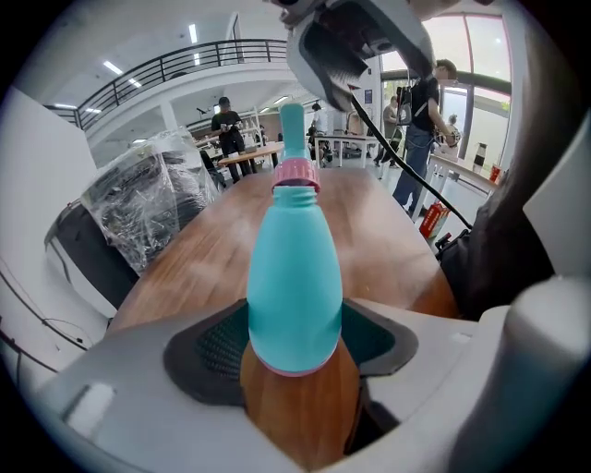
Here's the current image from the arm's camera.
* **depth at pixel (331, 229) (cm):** 26.5
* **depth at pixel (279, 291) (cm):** 7.2
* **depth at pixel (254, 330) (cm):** 8.1
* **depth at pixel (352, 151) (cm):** 381.4
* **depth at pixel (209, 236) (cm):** 29.8
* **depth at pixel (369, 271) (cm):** 18.4
